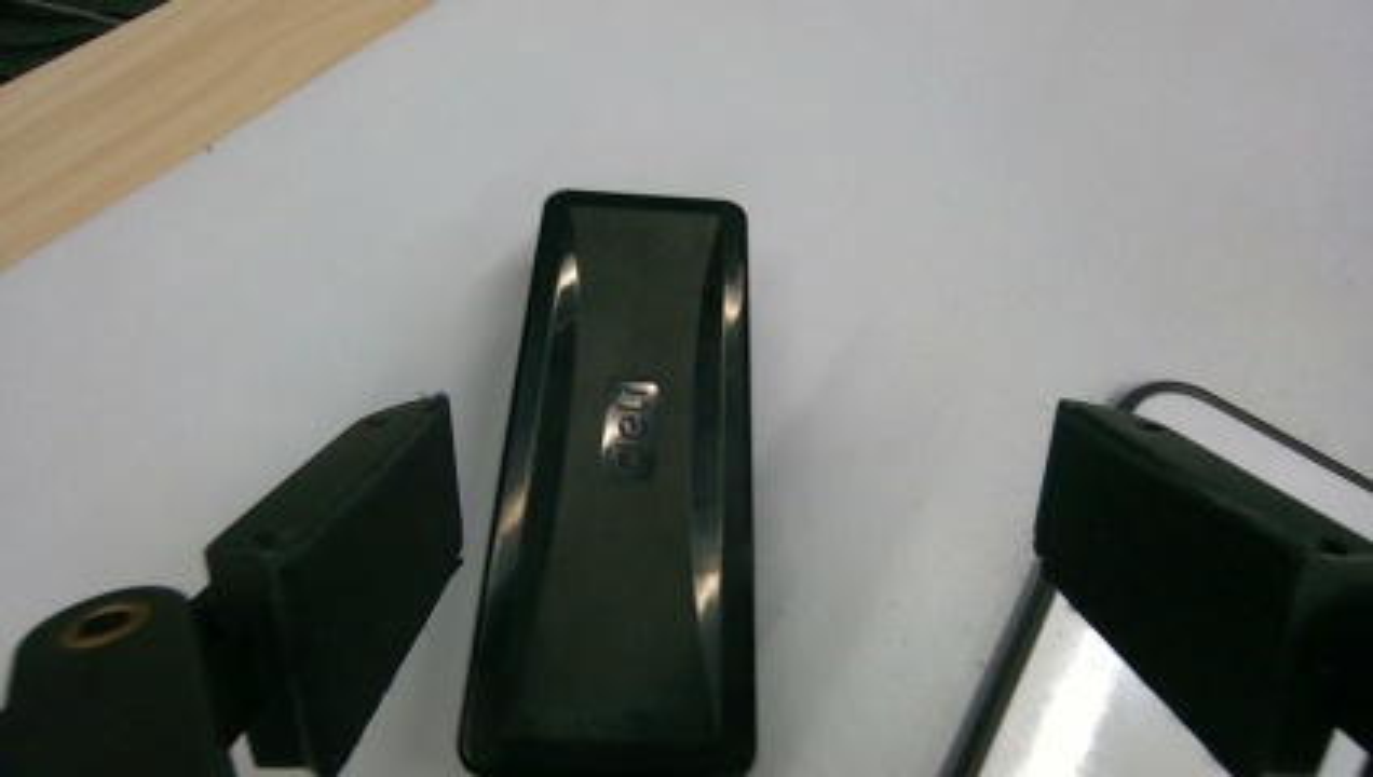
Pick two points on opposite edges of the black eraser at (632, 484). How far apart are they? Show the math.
Actual size ≈ 4.8 cm
Edge pixels: (500, 484), (749, 484)
Apparent size = 749 - 500 = 249 px
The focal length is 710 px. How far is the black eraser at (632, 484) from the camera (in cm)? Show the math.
Distance from the camera = focal length · actual size / apparent size = 710 · 4.8 / 249 = 13.7 cm
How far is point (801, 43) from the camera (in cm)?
24.4
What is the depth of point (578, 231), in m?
0.162
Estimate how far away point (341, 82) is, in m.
0.220
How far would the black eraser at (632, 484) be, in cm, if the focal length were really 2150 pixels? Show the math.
Distance from the camera = focal length · actual size / apparent size = 2150 · 4.8 / 249 = 41.4 cm
